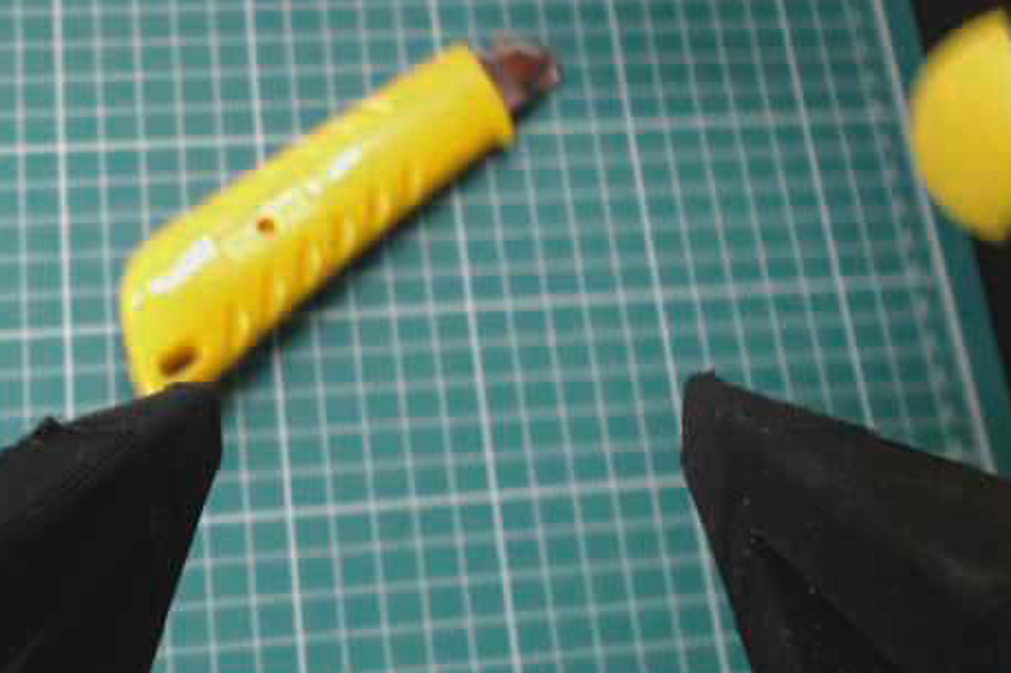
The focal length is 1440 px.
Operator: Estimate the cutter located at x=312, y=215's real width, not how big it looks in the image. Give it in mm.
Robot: 31 millimeters
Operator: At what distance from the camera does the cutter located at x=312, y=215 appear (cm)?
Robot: 33.6 centimeters
